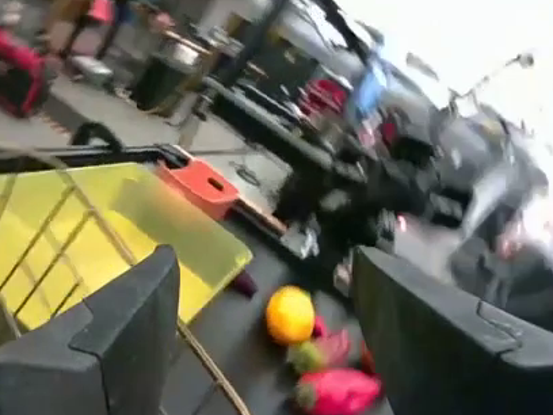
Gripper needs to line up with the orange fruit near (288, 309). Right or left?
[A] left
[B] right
B
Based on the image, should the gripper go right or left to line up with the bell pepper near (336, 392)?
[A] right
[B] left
A
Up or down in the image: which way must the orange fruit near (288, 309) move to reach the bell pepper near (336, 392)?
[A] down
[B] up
A
